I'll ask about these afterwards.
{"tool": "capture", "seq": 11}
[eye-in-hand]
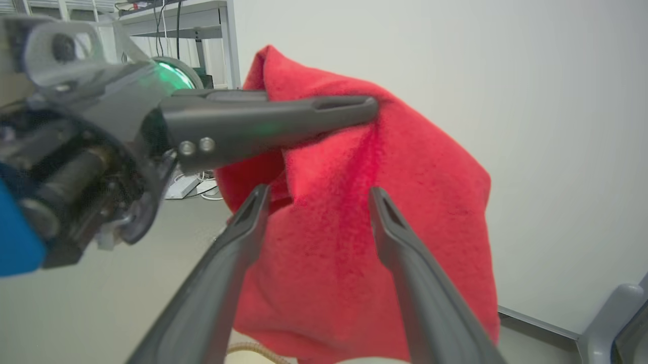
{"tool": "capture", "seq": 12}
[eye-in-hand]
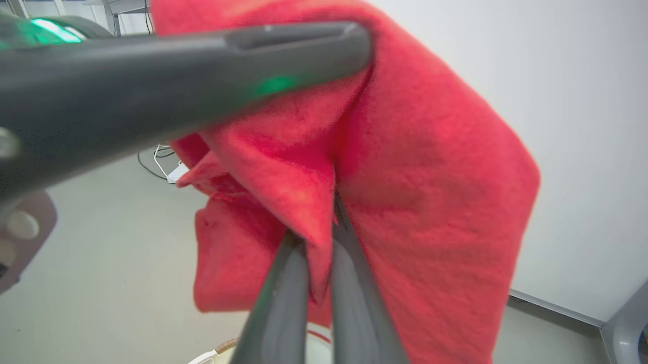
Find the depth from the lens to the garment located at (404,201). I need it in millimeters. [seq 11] 106 mm
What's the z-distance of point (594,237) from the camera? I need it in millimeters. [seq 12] 414 mm
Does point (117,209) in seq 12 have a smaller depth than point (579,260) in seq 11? no
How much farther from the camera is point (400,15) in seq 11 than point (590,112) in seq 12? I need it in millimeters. 111 mm
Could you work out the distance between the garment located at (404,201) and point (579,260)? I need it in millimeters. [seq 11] 590 mm
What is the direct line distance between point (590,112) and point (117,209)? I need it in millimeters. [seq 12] 1317 mm
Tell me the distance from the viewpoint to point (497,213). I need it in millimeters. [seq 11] 494 mm
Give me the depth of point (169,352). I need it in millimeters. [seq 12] 502 mm
